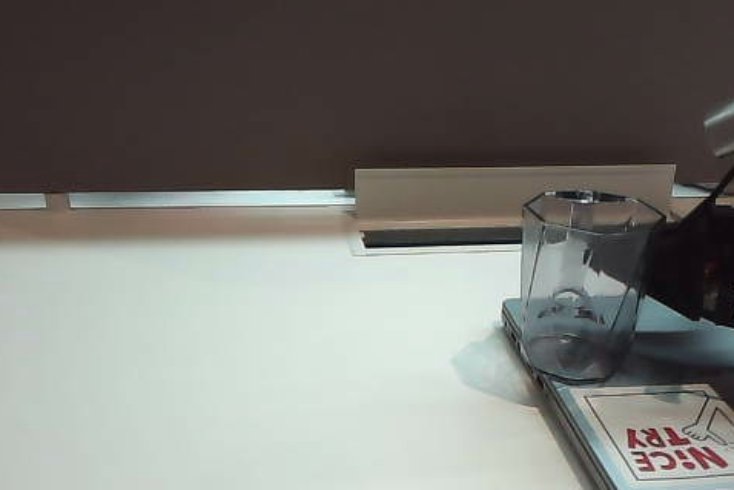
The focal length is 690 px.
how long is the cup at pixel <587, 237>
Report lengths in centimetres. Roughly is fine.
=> 12cm
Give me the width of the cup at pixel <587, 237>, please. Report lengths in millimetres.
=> 72mm
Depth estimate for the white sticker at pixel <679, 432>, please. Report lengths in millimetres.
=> 396mm
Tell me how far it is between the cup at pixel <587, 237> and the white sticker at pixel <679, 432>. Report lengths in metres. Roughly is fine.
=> 0.12m
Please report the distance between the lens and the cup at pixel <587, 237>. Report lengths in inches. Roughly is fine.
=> 16in
